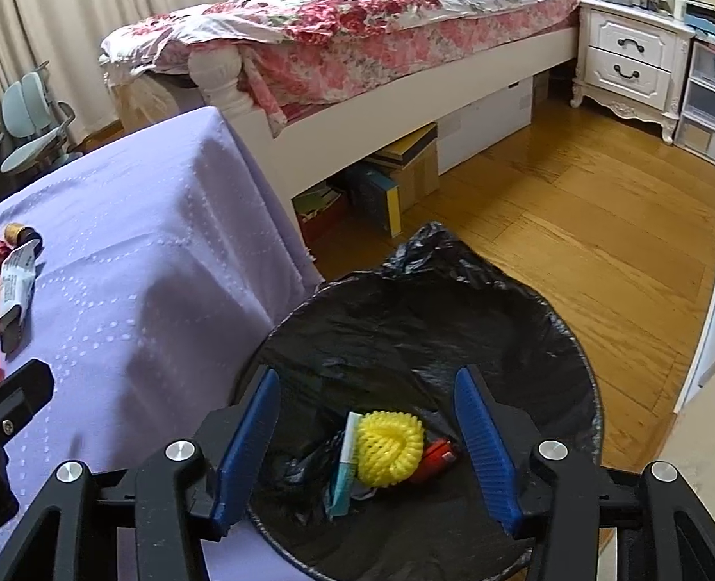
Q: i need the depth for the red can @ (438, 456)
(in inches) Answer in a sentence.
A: The camera is separated from the red can @ (438, 456) by 12.1 inches.
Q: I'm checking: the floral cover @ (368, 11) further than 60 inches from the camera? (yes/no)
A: no
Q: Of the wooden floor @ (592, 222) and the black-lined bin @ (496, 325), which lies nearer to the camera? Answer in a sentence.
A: Of the wooden floor @ (592, 222) and the black-lined bin @ (496, 325), the lower depth value goes to the black-lined bin.
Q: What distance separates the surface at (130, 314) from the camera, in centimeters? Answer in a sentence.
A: Measured from the camera, the surface at (130, 314) is 17.4 centimeters away.
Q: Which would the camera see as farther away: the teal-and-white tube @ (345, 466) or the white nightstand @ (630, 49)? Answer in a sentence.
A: Comparing how far the teal-and-white tube @ (345, 466) and the white nightstand @ (630, 49) are from the camera, the farther is the white nightstand.
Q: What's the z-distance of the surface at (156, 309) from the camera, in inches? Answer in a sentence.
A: The z-distance from the camera to the surface at (156, 309) is 7.5 inches.
